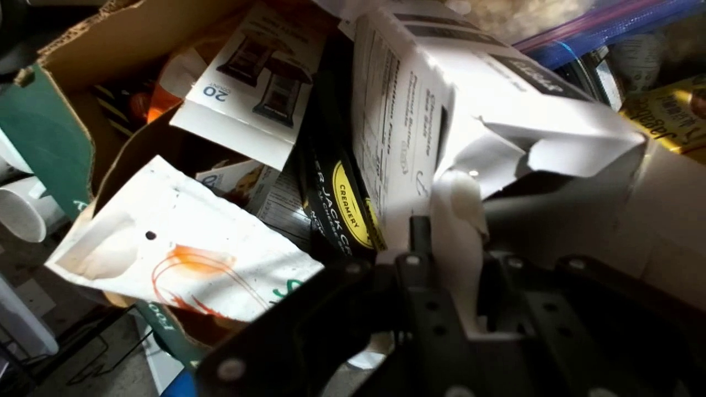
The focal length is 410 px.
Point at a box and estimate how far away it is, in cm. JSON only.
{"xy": [244, 106], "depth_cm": 31.2}
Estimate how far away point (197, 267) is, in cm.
31.7
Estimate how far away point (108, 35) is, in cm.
32.4
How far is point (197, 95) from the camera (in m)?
0.300
